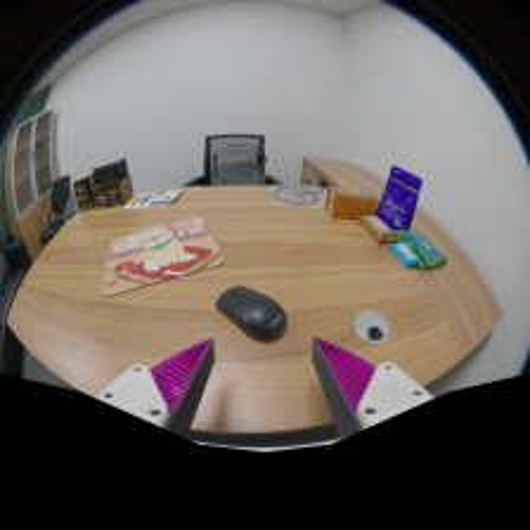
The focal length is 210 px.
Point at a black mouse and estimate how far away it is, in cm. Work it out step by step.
Pixel: (254, 313)
Edge pixels: (239, 327), (266, 297)
Span in pixels = √((266 − 239)² + (327 − 297)²) = 40 px
True span ≈ 5.6 cm
Depth = focal length × true span / span in pixels = 210 × 5.6 / 40 = 29.4 cm
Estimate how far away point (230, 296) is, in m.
0.303
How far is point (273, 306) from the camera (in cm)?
28.3
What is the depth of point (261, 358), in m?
0.251
